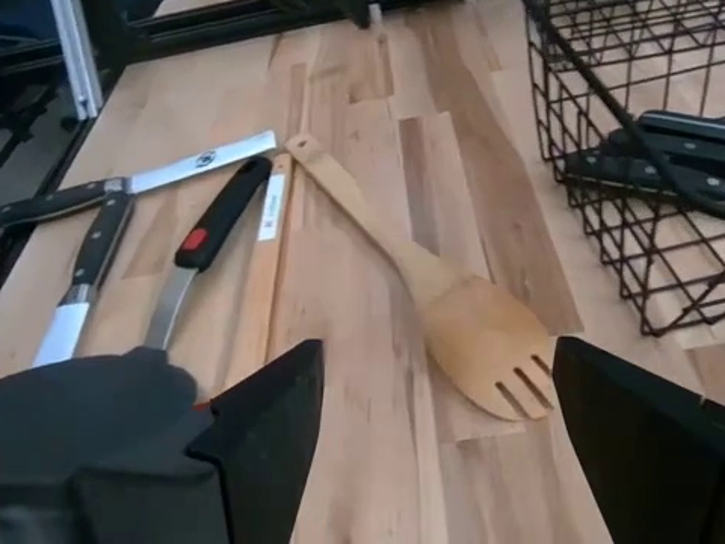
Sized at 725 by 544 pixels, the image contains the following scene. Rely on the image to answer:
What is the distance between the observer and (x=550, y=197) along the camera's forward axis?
32.6cm

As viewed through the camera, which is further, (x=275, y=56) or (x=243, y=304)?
(x=275, y=56)

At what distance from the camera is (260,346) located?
299 millimetres

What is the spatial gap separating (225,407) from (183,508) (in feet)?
0.08

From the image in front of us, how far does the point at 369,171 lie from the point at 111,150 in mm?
270

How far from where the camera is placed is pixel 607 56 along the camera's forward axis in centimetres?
41.3

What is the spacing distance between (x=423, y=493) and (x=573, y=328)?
0.12 metres

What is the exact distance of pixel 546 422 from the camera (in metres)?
0.23

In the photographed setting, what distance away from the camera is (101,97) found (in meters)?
0.56

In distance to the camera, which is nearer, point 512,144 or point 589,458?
point 589,458

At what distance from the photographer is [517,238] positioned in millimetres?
309

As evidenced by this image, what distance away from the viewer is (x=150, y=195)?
42.5 centimetres

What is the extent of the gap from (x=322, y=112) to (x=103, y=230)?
20.7 centimetres

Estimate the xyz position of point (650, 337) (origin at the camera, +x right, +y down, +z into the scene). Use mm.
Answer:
(152, 35, 247)

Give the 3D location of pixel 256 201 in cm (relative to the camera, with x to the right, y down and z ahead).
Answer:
(-8.2, -5.5, 38.9)

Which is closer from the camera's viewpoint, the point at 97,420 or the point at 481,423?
the point at 481,423

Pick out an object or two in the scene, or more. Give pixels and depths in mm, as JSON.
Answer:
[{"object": "spork", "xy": [429, 295], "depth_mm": 291}]

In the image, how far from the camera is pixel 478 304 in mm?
277
